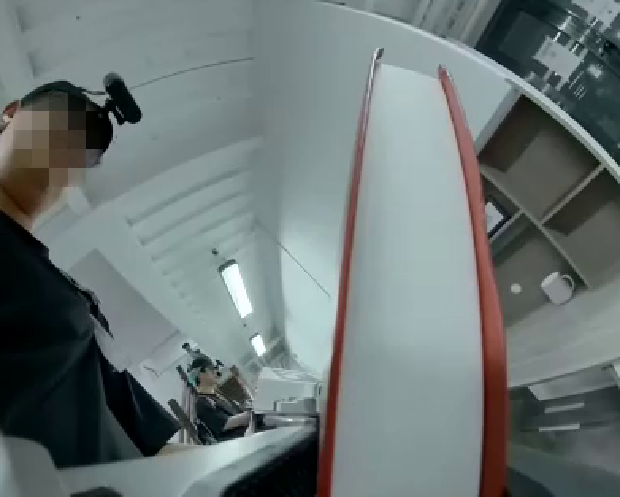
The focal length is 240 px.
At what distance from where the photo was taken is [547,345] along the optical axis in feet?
1.416

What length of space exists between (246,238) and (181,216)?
0.845 meters

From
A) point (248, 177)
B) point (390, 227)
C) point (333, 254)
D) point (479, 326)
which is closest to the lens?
point (479, 326)

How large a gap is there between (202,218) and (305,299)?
55.04 inches

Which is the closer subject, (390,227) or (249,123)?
(390,227)

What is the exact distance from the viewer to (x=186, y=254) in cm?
236.2

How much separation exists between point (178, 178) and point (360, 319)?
2.076m

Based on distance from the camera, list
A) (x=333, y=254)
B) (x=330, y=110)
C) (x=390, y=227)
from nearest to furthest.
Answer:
(x=390, y=227) → (x=330, y=110) → (x=333, y=254)

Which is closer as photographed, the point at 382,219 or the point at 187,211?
the point at 382,219

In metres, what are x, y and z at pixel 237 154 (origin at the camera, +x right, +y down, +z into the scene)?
(-0.590, -0.752, 1.982)

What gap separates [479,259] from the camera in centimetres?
6.3

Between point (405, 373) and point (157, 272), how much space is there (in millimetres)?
2534

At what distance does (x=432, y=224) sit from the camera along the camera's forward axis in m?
0.072

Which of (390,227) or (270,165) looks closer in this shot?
(390,227)

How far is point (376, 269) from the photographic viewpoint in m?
0.071

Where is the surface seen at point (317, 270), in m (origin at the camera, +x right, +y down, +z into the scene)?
(0.069, 0.198, 2.199)

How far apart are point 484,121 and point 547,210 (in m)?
0.357

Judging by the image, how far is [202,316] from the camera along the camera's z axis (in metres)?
3.117

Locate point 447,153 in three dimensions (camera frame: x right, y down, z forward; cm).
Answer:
(5.2, -4.0, 8.5)

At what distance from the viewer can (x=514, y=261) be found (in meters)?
0.708

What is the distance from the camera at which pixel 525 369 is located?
0.437 m

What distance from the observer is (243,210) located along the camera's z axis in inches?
99.41

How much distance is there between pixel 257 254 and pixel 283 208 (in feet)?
3.797
